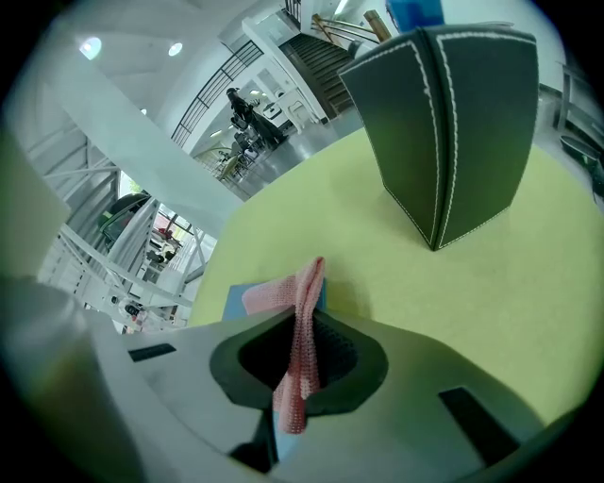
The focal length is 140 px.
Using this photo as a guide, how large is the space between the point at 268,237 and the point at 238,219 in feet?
0.615

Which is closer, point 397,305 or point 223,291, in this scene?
point 397,305

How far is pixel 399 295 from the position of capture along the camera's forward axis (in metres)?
0.081

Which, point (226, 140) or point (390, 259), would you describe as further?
point (226, 140)

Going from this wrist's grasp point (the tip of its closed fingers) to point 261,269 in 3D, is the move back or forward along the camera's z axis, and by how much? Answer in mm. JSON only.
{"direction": "forward", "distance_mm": 79}

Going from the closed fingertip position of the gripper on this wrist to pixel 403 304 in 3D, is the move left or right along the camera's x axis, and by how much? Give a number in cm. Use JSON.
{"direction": "right", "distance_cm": 7.3}

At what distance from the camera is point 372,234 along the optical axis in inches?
4.63

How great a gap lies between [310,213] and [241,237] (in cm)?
17.4

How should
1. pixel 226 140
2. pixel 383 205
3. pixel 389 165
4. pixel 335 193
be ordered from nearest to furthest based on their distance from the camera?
pixel 389 165, pixel 383 205, pixel 335 193, pixel 226 140

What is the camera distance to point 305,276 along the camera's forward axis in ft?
0.342

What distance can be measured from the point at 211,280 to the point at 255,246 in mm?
144

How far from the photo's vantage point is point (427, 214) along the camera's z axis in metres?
0.071

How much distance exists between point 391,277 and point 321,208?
0.116 metres

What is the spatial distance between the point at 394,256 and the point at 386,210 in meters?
0.046

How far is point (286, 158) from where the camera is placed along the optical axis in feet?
5.980

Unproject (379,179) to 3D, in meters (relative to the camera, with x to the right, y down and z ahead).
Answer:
(0.086, -0.066, 0.143)

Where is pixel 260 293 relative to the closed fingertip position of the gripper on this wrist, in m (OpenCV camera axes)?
(-0.032, -0.002, 0.016)

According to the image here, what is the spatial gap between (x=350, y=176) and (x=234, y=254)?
0.795 ft

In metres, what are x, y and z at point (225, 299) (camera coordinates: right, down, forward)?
(-0.125, 0.099, 0.203)

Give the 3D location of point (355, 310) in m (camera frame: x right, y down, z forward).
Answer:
(0.038, 0.053, 0.094)

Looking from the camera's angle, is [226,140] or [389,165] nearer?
[389,165]

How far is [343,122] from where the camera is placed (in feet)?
4.661

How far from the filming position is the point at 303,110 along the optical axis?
2197 mm

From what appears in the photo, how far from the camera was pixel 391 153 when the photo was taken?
0.255ft

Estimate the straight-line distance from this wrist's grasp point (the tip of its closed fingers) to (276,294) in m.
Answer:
0.018

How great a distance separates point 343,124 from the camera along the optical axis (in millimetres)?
1372

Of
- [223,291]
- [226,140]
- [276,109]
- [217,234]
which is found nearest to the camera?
[223,291]
